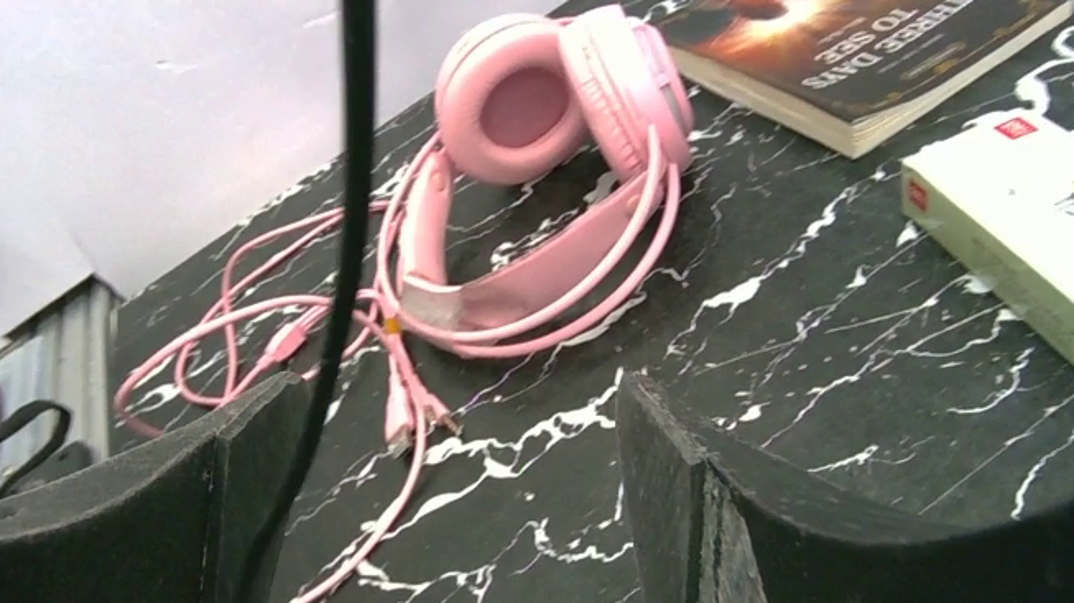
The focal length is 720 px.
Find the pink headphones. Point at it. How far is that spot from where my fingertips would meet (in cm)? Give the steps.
Where the fingertips would meet: at (456, 389), depth ≈ 14.9 cm
Pink headphones: at (543, 79), depth ≈ 43.4 cm
Ahead = object depth - fingertip depth = 43.4 - 14.9 = 28.5 cm
Right of the fingertips ≈ 3.8 cm
Down from the fingertips ≈ -15.5 cm
Total distance = sqrt(ahead^2 + right^2 + down^2) = sqrt(28.5^2 + 3.8^2 + (-15.5)^2) = 32.7 cm
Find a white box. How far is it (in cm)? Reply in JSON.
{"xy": [1053, 222], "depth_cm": 26.2}
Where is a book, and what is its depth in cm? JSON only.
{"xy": [834, 41], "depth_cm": 42.6}
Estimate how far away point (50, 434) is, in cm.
49.4
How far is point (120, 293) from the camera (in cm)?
66.9
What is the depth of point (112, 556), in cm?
7.0
